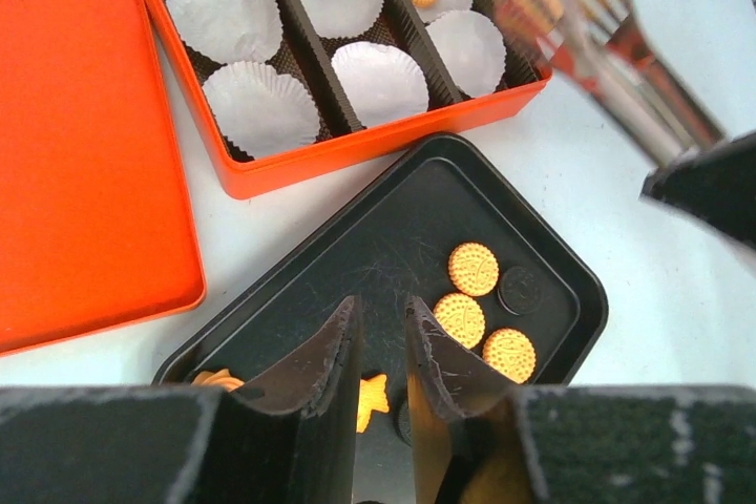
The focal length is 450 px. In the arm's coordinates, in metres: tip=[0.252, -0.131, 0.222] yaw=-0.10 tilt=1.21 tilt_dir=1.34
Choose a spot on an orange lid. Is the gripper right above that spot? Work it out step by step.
Orange lid: at (71, 256)
Going straight down, the gripper lands at: (294, 358)
Gap right in the picture ~ -0.157 m
Gap up in the picture ~ 0.064 m
Picture right, in the arm's axes = (cos(yaw), sin(yaw)) = (cos(-0.10), sin(-0.10)) = (0.995, -0.100)
Picture up, in the arm's axes = (-sin(yaw), cos(yaw)) = (0.100, 0.995)
Move = gap right * picture right + gap up * picture up = -0.157 * (0.995, -0.100) + 0.064 * (0.100, 0.995) = (-0.150, 0.079) m
Target = tip + move = (0.252, -0.131) + (-0.150, 0.079) = (0.102, -0.052) m
Distance to move = sqrt((-0.150)**2 + 0.079**2) = 0.170 m
Lined up (within 0.02 m)? 0.170 >= 0.02, so no
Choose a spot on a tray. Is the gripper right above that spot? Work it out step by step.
Tray: at (439, 202)
Going straight down, the gripper lands at: (294, 358)
Gap right in the picture ~ 0.123 m
Gap up in the picture ~ 0.144 m
Picture right, in the arm's axes = (cos(yaw), sin(yaw)) = (cos(-0.10), sin(-0.10)) = (0.995, -0.100)
Picture up, in the arm's axes = (-sin(yaw), cos(yaw)) = (0.100, 0.995)
Move = gap right * picture right + gap up * picture up = 0.123 * (0.995, -0.100) + 0.144 * (0.100, 0.995) = (0.137, 0.131) m
Target = tip + move = (0.252, -0.131) + (0.137, 0.131) = (0.389, 0.000) m
Distance to move = sqrt(0.137**2 + 0.131**2) = 0.190 m
Lined up (within 0.02 m)? 0.190 >= 0.02, so no
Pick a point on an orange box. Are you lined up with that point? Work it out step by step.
Orange box: at (250, 177)
Going straight down, the gripper lands at: (294, 358)
Gap right in the picture ~ -0.045 m
Gap up in the picture ~ 0.123 m
Picture right, in the arm's axes = (cos(yaw), sin(yaw)) = (cos(-0.10), sin(-0.10)) = (0.995, -0.100)
Picture up, in the arm's axes = (-sin(yaw), cos(yaw)) = (0.100, 0.995)
Move = gap right * picture right + gap up * picture up = -0.045 * (0.995, -0.100) + 0.123 * (0.100, 0.995) = (-0.032, 0.127) m
Target = tip + move = (0.252, -0.131) + (-0.032, 0.127) = (0.220, -0.004) m
Distance to move = sqrt((-0.032)**2 + 0.127**2) = 0.131 m
Lined up (within 0.02 m)? 0.131 >= 0.02, so no
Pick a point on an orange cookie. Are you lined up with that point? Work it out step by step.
Orange cookie: at (473, 268)
Going straight down, the gripper lands at: (294, 358)
Gap right in the picture ~ 0.149 m
Gap up in the picture ~ 0.079 m
Picture right, in the arm's axes = (cos(yaw), sin(yaw)) = (cos(-0.10), sin(-0.10)) = (0.995, -0.100)
Picture up, in the arm's axes = (-sin(yaw), cos(yaw)) = (0.100, 0.995)
Move = gap right * picture right + gap up * picture up = 0.149 * (0.995, -0.100) + 0.079 * (0.100, 0.995) = (0.156, 0.064) m
Target = tip + move = (0.252, -0.131) + (0.156, 0.064) = (0.408, -0.067) m
Distance to move = sqrt(0.156**2 + 0.064**2) = 0.169 m
Lined up (within 0.02 m)? 0.169 >= 0.02, so no
